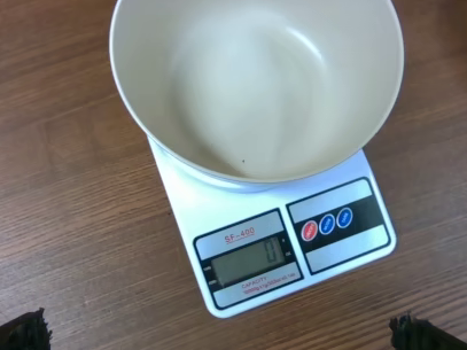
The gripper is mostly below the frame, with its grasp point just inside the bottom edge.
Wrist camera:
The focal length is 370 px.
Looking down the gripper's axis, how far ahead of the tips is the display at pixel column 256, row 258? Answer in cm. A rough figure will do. About 15 centimeters along the axis.
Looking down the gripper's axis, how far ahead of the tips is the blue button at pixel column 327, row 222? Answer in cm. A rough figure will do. About 17 centimeters along the axis.
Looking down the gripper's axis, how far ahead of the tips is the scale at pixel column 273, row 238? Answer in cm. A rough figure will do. About 16 centimeters along the axis.
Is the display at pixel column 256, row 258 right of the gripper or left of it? Pretty sure it's right.
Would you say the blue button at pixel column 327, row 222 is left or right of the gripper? The answer is right.
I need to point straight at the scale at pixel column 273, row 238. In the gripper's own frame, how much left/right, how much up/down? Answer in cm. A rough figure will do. To line the gripper up with the scale at pixel column 273, row 238 in its own frame, it should move 3 centimeters to the right and 7 centimeters down.
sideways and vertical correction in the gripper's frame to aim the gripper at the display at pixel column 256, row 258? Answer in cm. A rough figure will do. To center the display at pixel column 256, row 258 on the tool axis, the gripper moves 2 centimeters to the right and 8 centimeters down.
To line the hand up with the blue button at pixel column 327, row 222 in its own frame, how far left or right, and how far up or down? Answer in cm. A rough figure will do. Move 7 centimeters to the right and 6 centimeters down.
